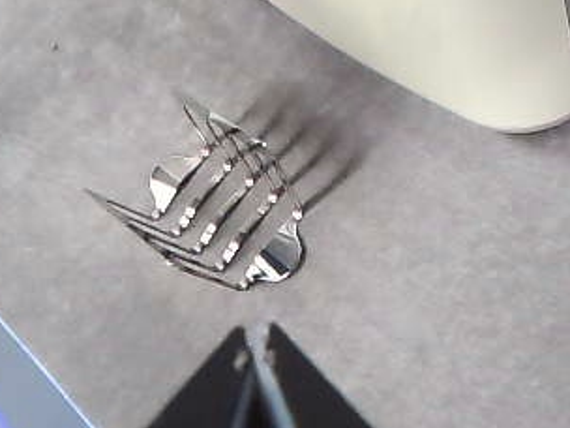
What distance is pixel <291, 368> from the camera at? [centimeters] Write numbers in words. Answer: Eleven centimetres
between pixel <162, 6> and pixel <413, 297> which is further from camera Answer: Pixel <162, 6>
For this image, determine the depth of pixel <81, 327>. [centimeters] Write numbers in words. Answer: Forty-eight centimetres
Tell me the distance from the camera to pixel <529, 92>. [centimeters] Write numbers in words. Answer: Thirty-seven centimetres
Tell me if pixel <272, 132> is farther away than pixel <270, 398>. Answer: Yes
Could you tell me how far apart pixel <272, 132> and pixel <81, 327> really are? [centimeters] Write numbers in words. Answer: Sixteen centimetres
How distant is pixel <291, 368> from pixel <529, 92>? [centimeters] Write numbers in words. Answer: Twenty-nine centimetres
